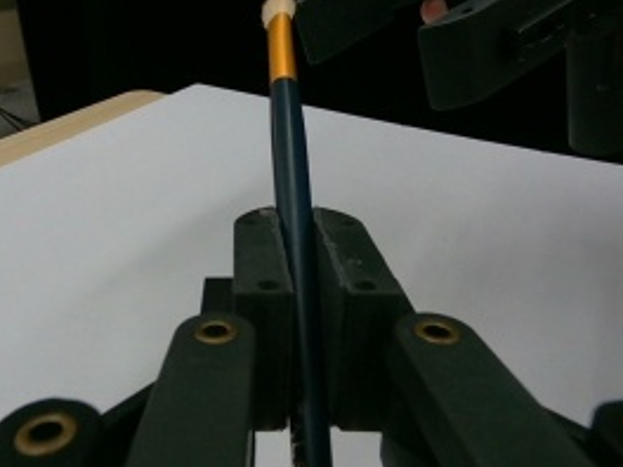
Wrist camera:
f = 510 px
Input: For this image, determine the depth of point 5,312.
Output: 9.9 in
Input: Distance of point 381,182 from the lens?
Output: 16.6 in
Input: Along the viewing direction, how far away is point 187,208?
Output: 14.1 in
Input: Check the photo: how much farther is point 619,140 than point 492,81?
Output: 3.7 in
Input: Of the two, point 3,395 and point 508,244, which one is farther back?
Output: Point 508,244
